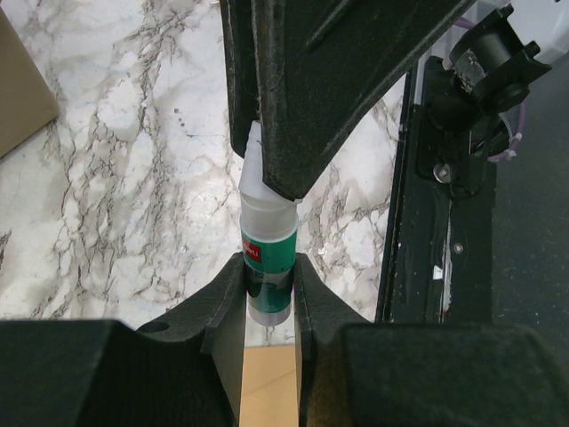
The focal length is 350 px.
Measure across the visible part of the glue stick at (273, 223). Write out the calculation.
True span ~ 2.0 cm
Opposite edges: (240, 224), (298, 223)
Apparent span = sqrt((298 - 240)**2 + (224 - 223)**2) = 58 px
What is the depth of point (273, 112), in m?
0.083
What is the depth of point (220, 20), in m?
0.460
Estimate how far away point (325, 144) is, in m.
0.092
